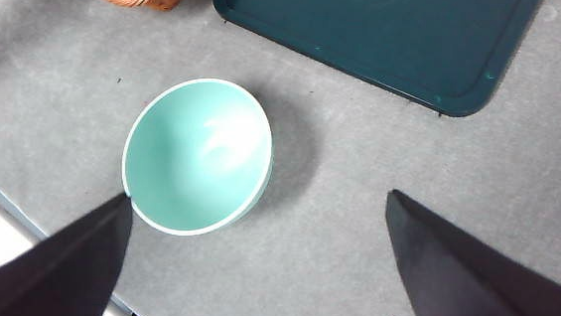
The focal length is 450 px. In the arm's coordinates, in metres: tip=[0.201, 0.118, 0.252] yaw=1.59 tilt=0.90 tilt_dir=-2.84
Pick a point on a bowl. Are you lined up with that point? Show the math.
Bowl: at (198, 156)
Where the gripper would land, going straight down: (364, 283)
Offset right in the image ~ -0.130 m
Offset up in the image ~ 0.104 m
Image right, in the arm's axes = (cos(yaw), sin(yaw)) = (cos(1.59), sin(1.59)) = (-0.019, 1.000)
Image up, in the arm's axes = (-sin(yaw), cos(yaw)) = (-1.000, -0.019)
Move = offset right * image right + offset up * image up = -0.130 * (-0.019, 1.000) + 0.104 * (-1.000, -0.019) = (-0.102, -0.132) m
Target = tip + move = (0.201, 0.118) + (-0.102, -0.132) = (0.099, -0.014) m
Distance to move = sqrt((-0.102)**2 + (-0.132)**2) = 0.167 m
Lined up (within 0.02 m)? 0.167 >= 0.02, so no
